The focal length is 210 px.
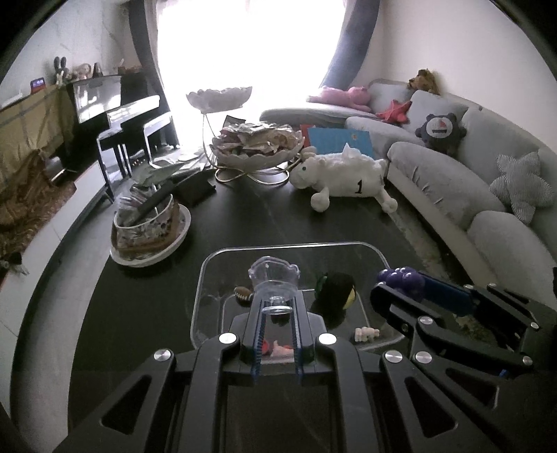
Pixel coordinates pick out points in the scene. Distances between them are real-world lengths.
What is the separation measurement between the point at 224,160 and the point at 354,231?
383 millimetres

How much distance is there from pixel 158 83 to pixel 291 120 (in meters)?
1.707

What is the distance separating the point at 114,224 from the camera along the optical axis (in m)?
0.373

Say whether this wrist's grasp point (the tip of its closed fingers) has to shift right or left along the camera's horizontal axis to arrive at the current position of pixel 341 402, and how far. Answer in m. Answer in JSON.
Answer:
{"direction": "right", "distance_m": 0.019}

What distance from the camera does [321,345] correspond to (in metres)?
0.075

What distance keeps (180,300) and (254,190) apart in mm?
364

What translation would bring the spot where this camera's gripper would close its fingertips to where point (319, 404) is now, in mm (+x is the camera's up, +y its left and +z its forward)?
(-169, -51, 79)

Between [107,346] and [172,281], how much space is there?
0.178 metres

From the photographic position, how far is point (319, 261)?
30.0cm

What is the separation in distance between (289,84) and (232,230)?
2482mm

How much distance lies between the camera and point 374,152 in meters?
1.275

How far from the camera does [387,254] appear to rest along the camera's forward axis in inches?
15.85

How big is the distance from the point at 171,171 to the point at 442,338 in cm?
60.5

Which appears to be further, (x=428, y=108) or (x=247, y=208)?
(x=428, y=108)

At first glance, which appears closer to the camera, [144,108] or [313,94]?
[144,108]

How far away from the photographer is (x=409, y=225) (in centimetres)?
111.1

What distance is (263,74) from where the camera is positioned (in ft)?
6.410

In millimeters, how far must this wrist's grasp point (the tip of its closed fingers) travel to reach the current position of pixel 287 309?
30

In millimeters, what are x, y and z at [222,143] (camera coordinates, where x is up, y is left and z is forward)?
(289, 165, 568)

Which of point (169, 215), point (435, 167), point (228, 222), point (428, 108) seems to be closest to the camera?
point (169, 215)

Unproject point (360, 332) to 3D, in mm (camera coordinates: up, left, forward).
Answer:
(-126, -112, 263)

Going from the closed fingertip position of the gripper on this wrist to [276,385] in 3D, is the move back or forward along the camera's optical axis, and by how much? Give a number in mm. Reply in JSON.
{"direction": "forward", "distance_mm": 102}

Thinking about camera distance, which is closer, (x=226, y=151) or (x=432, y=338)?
(x=432, y=338)

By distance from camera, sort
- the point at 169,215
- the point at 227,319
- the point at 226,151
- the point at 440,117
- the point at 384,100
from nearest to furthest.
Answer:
the point at 227,319
the point at 169,215
the point at 226,151
the point at 440,117
the point at 384,100

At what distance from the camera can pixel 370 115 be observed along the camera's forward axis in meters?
1.702

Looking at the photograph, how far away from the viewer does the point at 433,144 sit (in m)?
1.077

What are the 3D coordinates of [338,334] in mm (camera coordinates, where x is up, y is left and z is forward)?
(-134, -86, 283)
